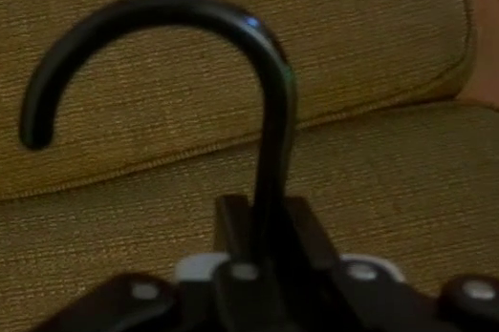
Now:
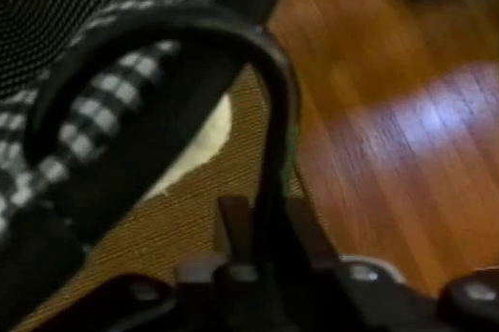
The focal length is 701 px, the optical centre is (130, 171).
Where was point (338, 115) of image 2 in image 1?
out of view
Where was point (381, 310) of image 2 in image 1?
on the gripper
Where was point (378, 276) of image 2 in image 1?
on the gripper
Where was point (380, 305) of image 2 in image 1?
on the gripper
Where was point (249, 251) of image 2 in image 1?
on the gripper
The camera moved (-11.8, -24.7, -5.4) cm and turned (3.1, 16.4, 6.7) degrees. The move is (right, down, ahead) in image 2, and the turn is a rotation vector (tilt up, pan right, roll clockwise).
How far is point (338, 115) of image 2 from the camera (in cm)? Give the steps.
Same point in image 1: out of view, so can't triangulate
Depth ≈ 130.6 cm
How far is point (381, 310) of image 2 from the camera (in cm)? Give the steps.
Same point in image 1: it moves with the camera, so can't triangulate
Depth ≈ 11.4 cm
